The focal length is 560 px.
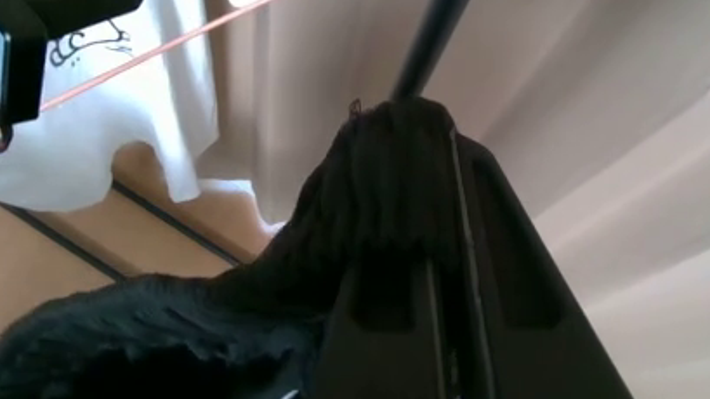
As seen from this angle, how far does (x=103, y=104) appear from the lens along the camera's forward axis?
31.82 inches

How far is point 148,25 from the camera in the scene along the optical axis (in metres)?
0.652

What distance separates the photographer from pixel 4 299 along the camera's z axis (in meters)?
1.149

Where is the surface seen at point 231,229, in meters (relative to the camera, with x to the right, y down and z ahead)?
(-0.273, 0.066, 1.264)

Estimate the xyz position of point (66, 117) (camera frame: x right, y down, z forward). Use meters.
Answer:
(-0.395, -0.114, 0.785)

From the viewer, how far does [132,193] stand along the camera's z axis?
1266 mm

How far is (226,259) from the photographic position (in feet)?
4.119

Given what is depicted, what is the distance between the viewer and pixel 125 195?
126.3 cm

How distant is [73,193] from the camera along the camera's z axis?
0.924 meters

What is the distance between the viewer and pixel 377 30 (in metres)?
0.683

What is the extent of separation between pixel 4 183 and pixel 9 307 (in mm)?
437

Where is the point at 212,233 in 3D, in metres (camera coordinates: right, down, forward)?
(-0.314, 0.074, 1.263)

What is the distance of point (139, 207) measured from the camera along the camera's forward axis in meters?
1.260

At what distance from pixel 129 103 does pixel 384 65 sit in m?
0.371
